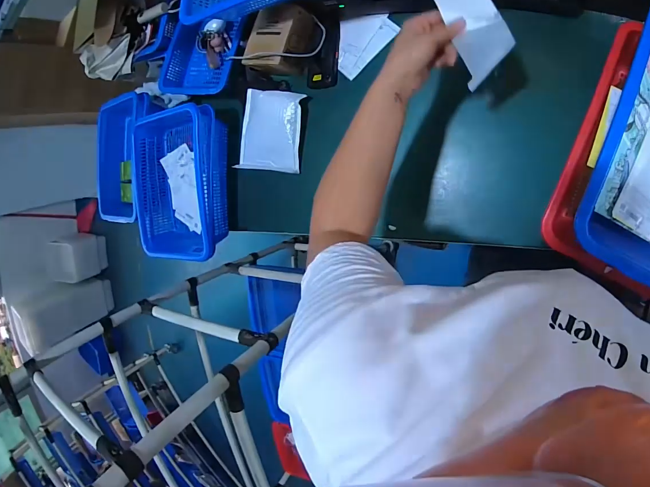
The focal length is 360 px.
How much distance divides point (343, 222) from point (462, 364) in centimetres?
26.7

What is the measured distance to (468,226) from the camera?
2.149 feet

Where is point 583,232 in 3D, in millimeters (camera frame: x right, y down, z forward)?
(310, -17, 348)

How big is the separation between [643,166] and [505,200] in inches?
11.46

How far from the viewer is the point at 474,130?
0.610m

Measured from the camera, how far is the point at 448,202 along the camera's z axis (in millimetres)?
657

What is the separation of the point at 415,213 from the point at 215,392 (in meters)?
0.497

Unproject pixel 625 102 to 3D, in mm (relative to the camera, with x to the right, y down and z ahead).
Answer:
(360, -192, 302)

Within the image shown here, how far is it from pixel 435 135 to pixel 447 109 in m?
0.058

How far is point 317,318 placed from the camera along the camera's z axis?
0.249m

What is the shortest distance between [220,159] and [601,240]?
79.7 cm

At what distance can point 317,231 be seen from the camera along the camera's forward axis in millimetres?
442

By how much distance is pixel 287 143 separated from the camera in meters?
0.745

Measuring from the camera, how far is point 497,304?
24.1 centimetres

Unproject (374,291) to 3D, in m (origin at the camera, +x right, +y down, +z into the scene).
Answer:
(0.037, 0.036, 0.262)

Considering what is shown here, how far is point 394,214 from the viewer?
700 mm

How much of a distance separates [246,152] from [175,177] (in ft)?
0.758

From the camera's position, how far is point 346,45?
2.238 feet
